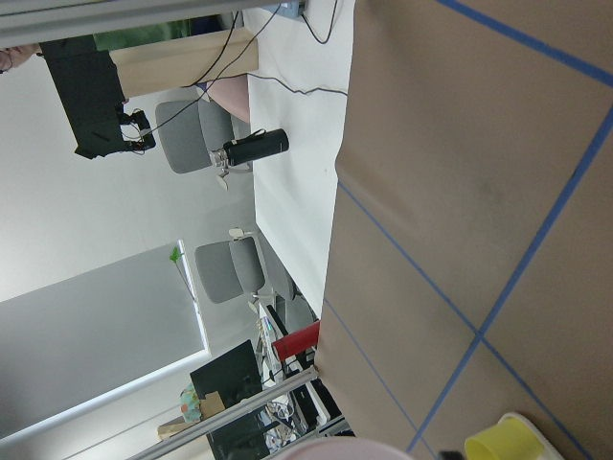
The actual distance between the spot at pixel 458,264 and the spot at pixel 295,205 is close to 84 cm.
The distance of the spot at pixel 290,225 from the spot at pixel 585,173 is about 115 cm.
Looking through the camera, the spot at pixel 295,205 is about 144 cm away.
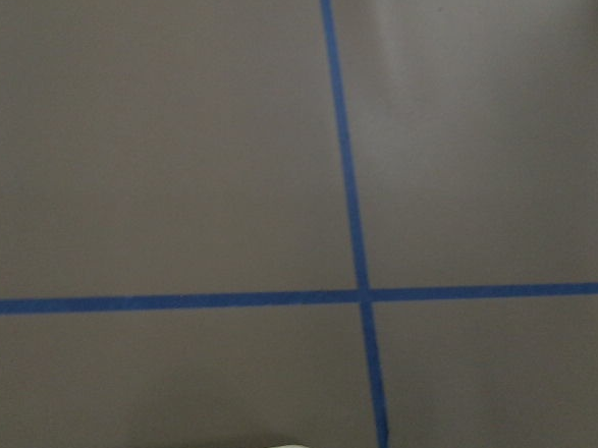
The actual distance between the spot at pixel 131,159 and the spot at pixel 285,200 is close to 12 cm.
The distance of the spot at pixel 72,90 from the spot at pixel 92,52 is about 4 cm.
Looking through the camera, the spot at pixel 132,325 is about 31 cm away.
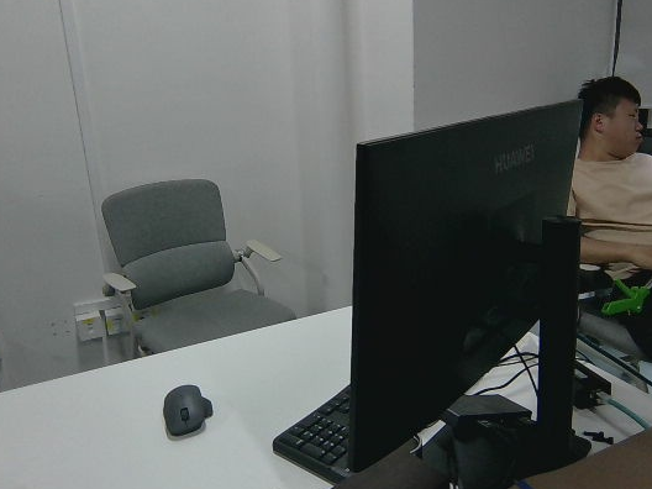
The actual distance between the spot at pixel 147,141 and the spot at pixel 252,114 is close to 43 cm.
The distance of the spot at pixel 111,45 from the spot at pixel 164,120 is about 31 cm.
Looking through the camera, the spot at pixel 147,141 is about 217 cm away.
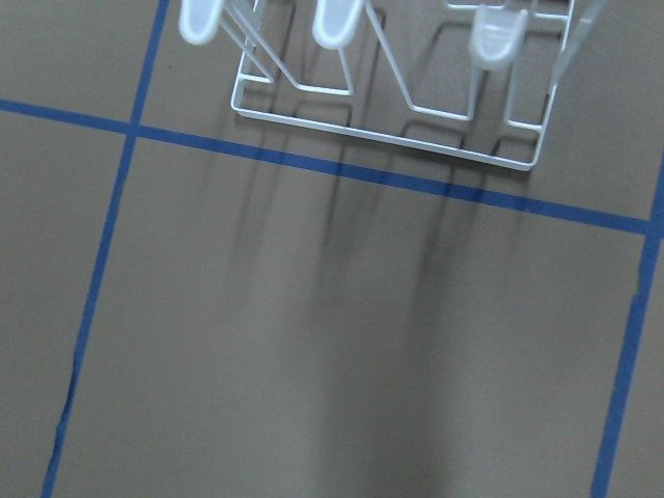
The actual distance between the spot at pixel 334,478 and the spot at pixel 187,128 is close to 29 cm.
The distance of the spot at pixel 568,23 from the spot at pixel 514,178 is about 11 cm.
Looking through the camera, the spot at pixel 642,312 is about 31 cm away.
